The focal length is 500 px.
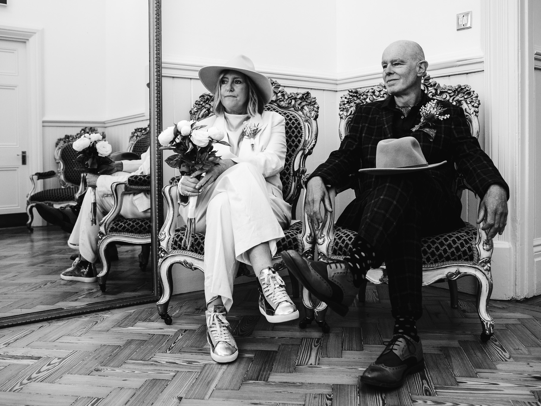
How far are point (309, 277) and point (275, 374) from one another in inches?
16.0

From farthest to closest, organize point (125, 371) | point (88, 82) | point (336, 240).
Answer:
1. point (88, 82)
2. point (336, 240)
3. point (125, 371)

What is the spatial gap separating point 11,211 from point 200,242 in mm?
1022

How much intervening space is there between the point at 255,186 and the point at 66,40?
1367mm

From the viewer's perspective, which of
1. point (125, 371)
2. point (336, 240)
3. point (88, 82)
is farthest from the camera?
point (88, 82)

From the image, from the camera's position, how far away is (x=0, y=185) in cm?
252

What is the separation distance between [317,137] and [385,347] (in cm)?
172

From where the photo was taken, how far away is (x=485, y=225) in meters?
2.05

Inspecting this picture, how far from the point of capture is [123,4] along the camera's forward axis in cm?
278

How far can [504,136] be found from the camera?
2.76 m

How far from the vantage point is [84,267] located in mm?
2850

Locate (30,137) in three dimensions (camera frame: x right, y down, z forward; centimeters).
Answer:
(-125, -34, 258)

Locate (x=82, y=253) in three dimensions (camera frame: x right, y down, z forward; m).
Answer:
(-1.07, 0.29, 2.83)

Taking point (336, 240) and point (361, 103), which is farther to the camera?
point (361, 103)

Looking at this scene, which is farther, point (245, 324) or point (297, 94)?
point (297, 94)

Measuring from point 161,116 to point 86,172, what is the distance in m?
0.52

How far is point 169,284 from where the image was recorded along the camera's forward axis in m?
2.48

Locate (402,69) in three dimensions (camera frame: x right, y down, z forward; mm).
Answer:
(631, -638, 2403)

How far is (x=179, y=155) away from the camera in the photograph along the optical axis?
7.45 ft

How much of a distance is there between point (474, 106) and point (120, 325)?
209 centimetres

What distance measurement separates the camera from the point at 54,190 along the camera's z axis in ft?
8.72

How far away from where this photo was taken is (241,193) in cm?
217

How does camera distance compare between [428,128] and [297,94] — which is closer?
[428,128]
